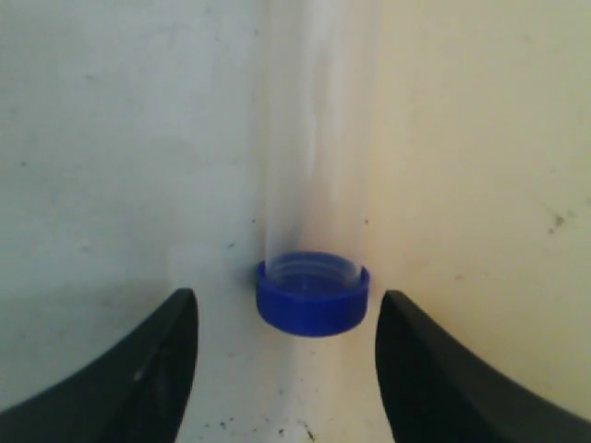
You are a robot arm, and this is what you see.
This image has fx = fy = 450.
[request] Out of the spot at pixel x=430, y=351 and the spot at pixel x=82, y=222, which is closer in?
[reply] The spot at pixel x=430, y=351 sits closer.
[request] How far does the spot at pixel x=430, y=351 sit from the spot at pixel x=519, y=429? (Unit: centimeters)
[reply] Around 2.5 centimeters.
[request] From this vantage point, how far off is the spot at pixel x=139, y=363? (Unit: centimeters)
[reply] About 8.0 centimeters.
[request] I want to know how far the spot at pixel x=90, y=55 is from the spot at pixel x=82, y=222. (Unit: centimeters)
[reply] Around 4.0 centimeters, point to point.
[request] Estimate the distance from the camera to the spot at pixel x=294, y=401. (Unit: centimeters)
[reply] Approximately 15.8 centimeters.
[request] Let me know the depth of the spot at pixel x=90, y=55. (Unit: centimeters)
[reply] I'd estimate 10.4 centimeters.
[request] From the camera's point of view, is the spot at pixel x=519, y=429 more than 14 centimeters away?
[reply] No.
